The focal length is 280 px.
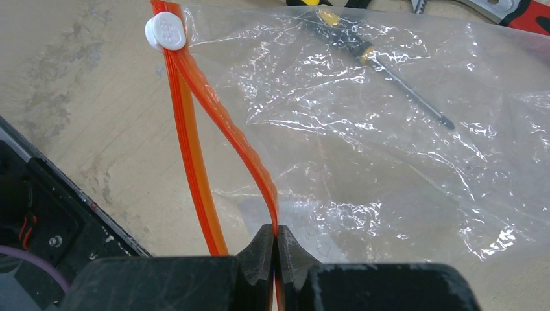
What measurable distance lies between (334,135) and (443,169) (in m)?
0.10

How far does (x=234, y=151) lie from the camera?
0.30 m

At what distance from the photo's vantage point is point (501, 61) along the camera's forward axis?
24.3 cm

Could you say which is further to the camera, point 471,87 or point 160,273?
point 471,87

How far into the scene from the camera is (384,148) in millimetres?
262

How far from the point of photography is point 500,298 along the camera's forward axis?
22.8 cm

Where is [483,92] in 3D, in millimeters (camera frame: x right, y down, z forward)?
(179, -59, 245)

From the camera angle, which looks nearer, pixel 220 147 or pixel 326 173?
pixel 326 173

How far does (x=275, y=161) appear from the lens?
0.29 meters

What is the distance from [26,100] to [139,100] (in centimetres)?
19.3

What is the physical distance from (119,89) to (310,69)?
0.791ft

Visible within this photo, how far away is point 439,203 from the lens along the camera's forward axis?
0.807ft

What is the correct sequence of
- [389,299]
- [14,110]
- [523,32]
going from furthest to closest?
[14,110] > [523,32] > [389,299]

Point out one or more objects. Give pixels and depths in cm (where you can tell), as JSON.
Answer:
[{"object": "yellow-black screwdriver", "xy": [381, 67], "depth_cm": 26.9}, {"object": "white slider", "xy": [166, 32], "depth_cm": 11.4}, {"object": "red-orange zipper", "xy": [230, 123]}, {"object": "clear zip-top bag", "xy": [389, 142]}]

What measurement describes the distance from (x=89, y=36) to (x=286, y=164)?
1.055 ft

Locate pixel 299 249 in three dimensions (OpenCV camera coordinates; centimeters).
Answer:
(0.7, 3.3, 10.2)

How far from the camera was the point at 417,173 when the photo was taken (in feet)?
0.83

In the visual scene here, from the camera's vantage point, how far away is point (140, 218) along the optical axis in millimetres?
325
